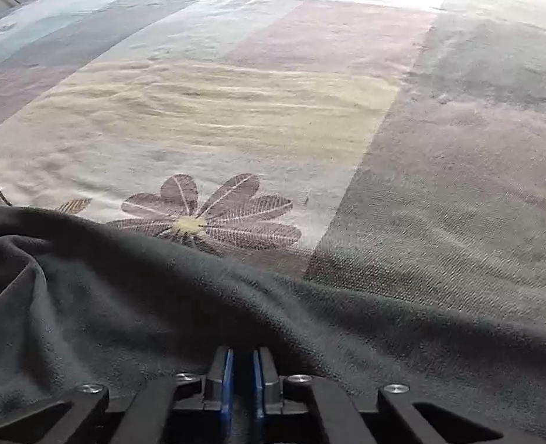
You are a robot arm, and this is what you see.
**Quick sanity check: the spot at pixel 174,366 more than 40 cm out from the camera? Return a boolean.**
false

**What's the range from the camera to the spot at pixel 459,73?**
~33.3 cm

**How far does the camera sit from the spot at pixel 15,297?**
~19.1 cm

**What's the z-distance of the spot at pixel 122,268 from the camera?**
~20.5 cm

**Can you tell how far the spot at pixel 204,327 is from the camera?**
~17.5 cm

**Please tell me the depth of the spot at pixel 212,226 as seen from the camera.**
~22.8 cm

